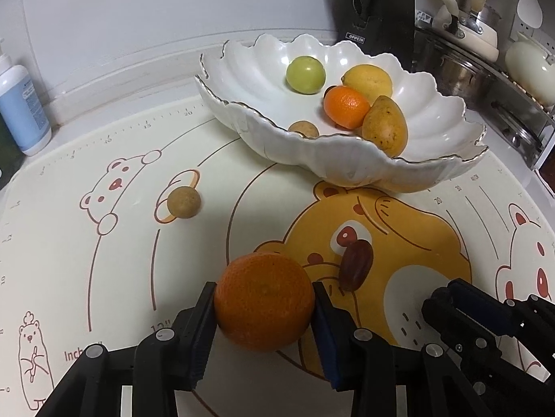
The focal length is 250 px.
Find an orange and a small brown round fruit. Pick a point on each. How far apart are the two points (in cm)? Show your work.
Orange: at (265, 297), depth ≈ 9.3 cm
Small brown round fruit: at (184, 201), depth ≈ 15.7 cm
Difference in the image plane ≈ 6.8 cm
Depth difference = 15.7 - 9.3 = 6.4 cm
Total distance = sqrt(difference in the image plane^2 + depth difference^2) = sqrt(6.8^2 + 6.4^2) = 9.3 cm
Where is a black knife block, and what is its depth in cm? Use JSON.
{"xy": [388, 30], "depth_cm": 28.1}
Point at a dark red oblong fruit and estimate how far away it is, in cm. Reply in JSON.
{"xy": [357, 261], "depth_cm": 13.6}
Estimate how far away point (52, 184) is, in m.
0.192
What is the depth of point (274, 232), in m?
0.166
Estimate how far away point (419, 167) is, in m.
0.116
